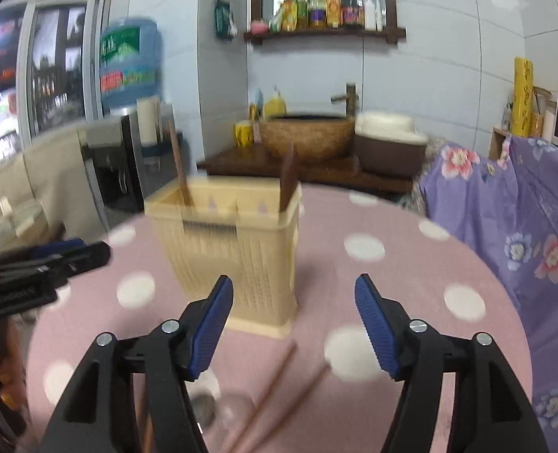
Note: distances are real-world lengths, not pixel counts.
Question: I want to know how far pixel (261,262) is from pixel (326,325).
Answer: 13.4 cm

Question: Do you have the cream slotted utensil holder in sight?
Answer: yes

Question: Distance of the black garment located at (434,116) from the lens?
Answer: can't see any black garment

